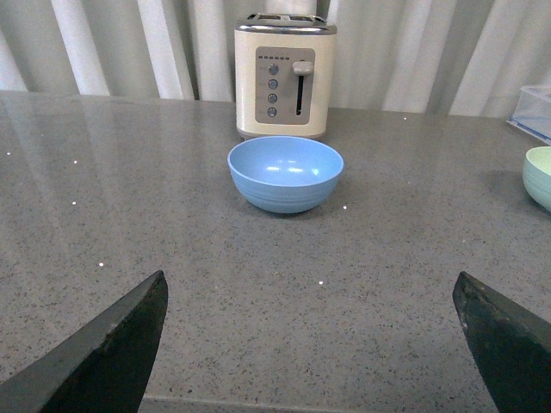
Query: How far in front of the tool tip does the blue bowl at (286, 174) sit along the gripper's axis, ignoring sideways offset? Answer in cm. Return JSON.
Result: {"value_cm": 33.9}
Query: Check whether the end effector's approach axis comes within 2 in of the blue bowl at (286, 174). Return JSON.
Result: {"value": false}
